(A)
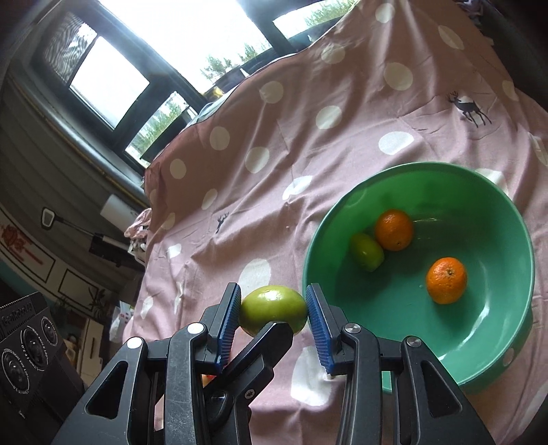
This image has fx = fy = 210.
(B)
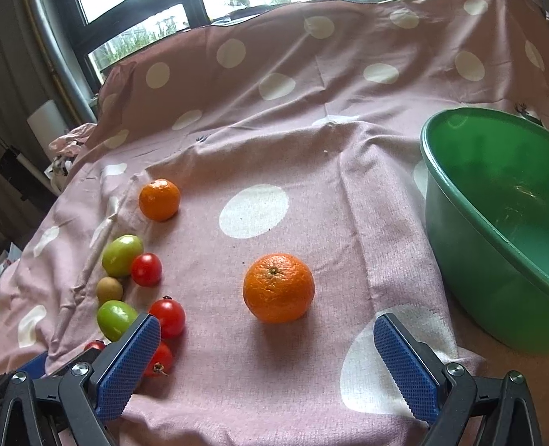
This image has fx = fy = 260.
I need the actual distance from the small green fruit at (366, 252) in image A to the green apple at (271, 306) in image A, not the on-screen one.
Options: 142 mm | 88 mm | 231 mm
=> 142 mm
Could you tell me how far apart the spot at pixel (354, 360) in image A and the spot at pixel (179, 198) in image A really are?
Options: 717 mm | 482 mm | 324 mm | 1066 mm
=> 717 mm
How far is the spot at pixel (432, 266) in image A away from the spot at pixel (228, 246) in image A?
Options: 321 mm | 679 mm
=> 321 mm
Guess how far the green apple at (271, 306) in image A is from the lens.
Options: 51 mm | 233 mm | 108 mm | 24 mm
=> 108 mm
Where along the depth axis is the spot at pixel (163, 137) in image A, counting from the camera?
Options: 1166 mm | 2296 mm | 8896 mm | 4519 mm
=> 1166 mm
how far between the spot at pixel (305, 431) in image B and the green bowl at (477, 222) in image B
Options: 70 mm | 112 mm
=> 112 mm
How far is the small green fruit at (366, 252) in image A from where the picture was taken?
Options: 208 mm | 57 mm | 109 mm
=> 208 mm
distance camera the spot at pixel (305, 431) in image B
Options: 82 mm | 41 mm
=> 82 mm
